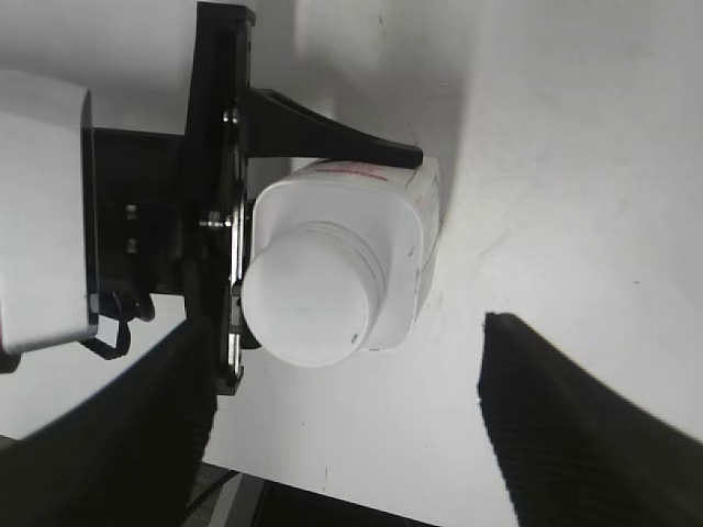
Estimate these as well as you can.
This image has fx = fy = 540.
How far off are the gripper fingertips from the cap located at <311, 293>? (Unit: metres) 0.038 m
